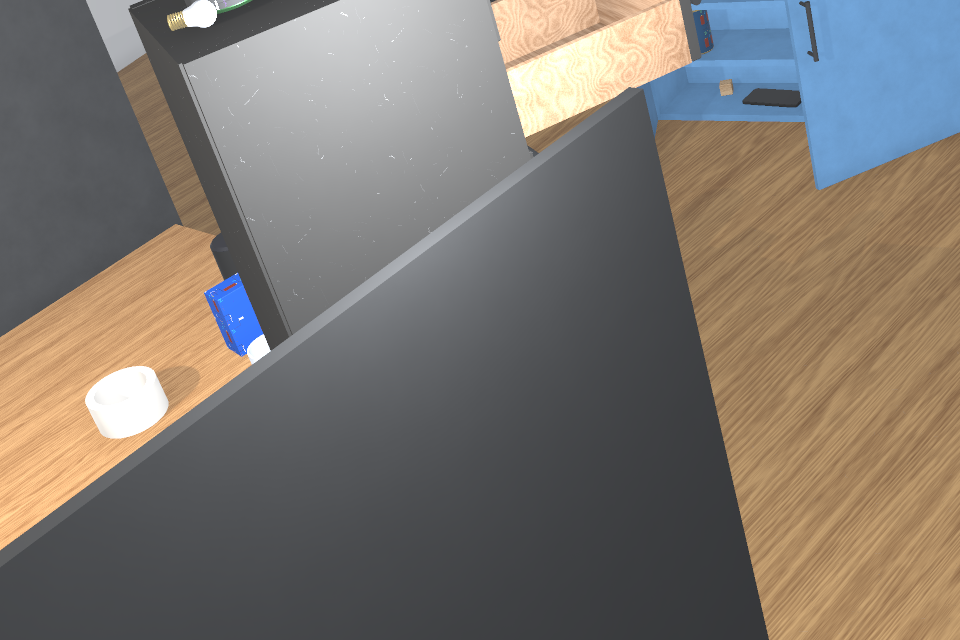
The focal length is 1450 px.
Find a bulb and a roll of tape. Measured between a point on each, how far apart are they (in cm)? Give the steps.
Bulb: at (193, 16), depth ~ 143.4 cm
Roll of tape: at (127, 402), depth ~ 195.3 cm
Difference across the image ~ 45.4 cm
Depth difference = 195.3 - 143.4 = 51.9 cm
Total distance = sqrt(difference across the image**2 + depth difference**2) = sqrt(45.4**2 + 51.9**2) = 69.0 cm
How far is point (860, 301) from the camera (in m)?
2.879
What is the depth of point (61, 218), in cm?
236.6
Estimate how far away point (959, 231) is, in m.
2.992
